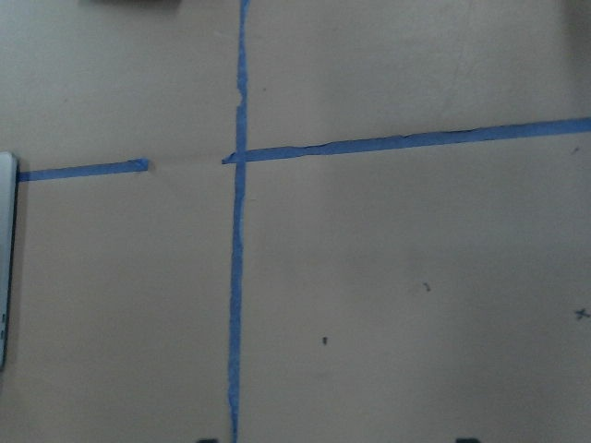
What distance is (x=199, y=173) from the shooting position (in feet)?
1.203

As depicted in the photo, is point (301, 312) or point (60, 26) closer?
point (301, 312)

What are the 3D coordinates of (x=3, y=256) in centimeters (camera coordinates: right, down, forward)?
(-27.9, 3.4, 40.4)

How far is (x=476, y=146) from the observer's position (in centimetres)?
30.3

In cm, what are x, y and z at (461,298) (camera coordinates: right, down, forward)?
(11.2, 5.3, 29.0)

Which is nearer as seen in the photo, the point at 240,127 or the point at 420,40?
the point at 420,40

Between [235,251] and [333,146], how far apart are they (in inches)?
4.54

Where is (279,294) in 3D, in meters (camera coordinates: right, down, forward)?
(-0.013, 0.057, 0.328)

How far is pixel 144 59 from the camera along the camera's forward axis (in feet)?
1.329

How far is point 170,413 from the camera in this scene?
0.339 m

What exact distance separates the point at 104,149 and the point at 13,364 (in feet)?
0.708

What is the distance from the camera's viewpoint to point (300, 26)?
0.361 meters

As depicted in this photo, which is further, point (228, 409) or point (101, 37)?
point (101, 37)

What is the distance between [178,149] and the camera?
14.85 inches

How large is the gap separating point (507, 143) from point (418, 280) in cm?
11.3

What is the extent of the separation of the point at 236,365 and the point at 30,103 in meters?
0.345

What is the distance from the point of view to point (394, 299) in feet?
0.992

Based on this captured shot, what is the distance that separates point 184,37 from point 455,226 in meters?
0.293

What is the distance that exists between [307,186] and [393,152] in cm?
7.1

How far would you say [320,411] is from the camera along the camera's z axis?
0.305 m

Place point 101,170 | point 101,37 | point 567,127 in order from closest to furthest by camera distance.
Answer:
point 567,127
point 101,170
point 101,37

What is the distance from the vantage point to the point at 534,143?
0.292 meters

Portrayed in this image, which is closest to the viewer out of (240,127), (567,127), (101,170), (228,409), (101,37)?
(567,127)
